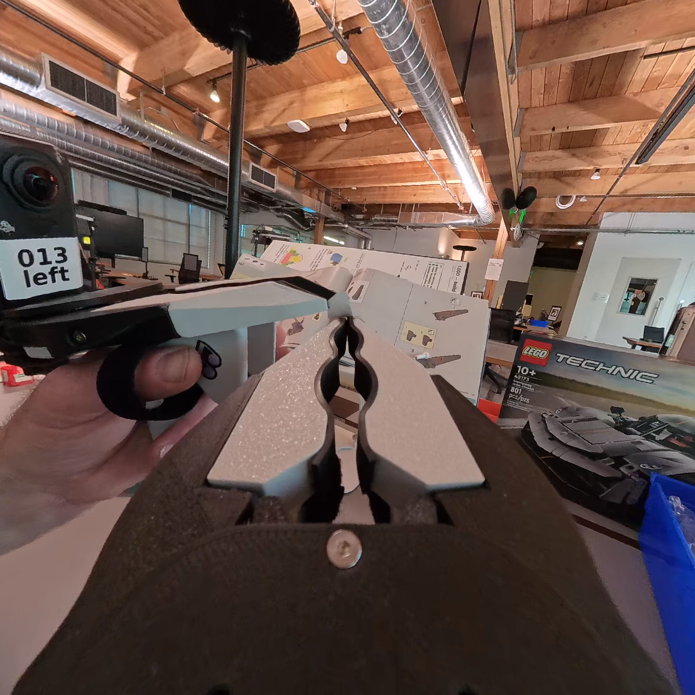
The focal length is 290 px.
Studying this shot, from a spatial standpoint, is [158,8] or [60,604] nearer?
[60,604]

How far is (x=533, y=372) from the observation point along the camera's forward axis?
50.4cm

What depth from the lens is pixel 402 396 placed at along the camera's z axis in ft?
0.283

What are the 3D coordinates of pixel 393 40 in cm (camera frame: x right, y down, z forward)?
(30.2, -202.2, 192.2)

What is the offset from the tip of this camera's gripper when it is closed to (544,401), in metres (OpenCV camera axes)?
(0.336, 0.107, 0.347)

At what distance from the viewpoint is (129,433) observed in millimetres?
164

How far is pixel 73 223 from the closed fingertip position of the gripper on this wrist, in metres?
0.166

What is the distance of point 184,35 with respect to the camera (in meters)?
3.130

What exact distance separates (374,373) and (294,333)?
1.314 feet

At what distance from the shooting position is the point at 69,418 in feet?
0.460

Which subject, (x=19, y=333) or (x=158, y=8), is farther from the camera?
(x=158, y=8)

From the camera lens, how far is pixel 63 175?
0.505 ft

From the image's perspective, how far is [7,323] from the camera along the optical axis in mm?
133

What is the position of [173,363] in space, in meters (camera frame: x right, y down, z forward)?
(-0.077, 0.007, 0.129)

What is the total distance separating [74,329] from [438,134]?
385.8 cm

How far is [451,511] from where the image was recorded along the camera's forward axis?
0.059 metres

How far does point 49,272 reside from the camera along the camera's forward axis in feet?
0.526

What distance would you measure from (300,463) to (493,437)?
0.049m

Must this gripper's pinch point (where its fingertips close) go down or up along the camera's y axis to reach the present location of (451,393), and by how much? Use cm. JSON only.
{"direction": "down", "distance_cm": 2.9}

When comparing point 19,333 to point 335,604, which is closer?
point 335,604

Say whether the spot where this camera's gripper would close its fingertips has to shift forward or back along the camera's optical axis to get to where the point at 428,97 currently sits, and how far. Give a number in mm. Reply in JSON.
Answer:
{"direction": "forward", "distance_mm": 2325}

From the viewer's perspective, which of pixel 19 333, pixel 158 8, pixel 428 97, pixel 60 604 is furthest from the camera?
pixel 158 8

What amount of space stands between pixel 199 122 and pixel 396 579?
6525 mm

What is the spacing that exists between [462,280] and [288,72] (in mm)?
4606

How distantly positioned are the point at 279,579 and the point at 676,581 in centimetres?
46.8

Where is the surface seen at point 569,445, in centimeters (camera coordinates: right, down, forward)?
(36.8, 16.2, 48.4)

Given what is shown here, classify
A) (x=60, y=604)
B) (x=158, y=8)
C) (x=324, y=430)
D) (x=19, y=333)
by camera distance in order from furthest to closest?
(x=158, y=8), (x=60, y=604), (x=19, y=333), (x=324, y=430)
